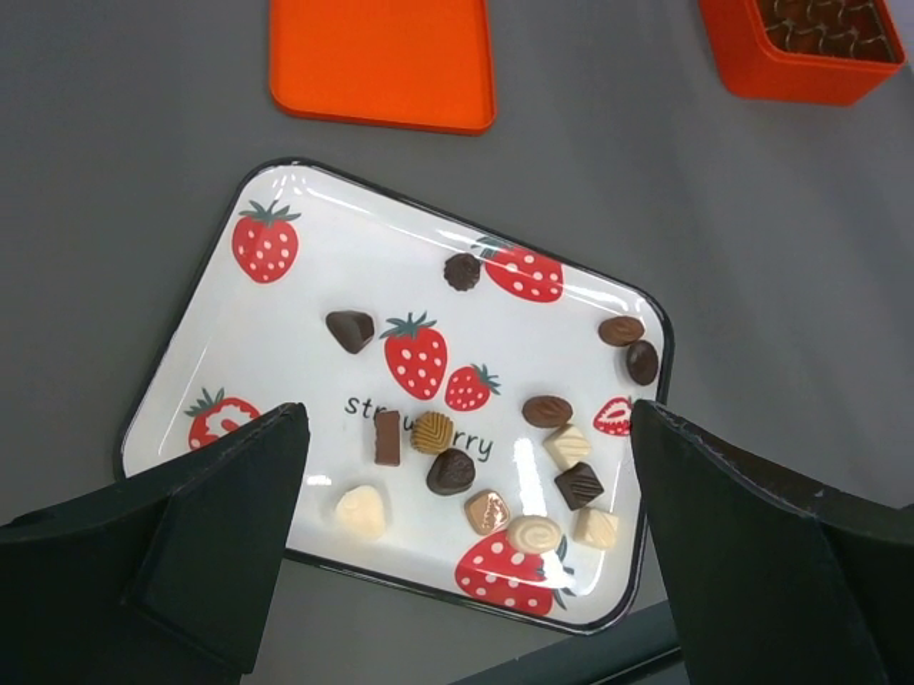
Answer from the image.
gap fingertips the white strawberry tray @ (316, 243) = 29.5 cm
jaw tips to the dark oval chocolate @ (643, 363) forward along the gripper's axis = 18.8 cm
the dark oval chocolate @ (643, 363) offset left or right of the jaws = right: 13.7 cm
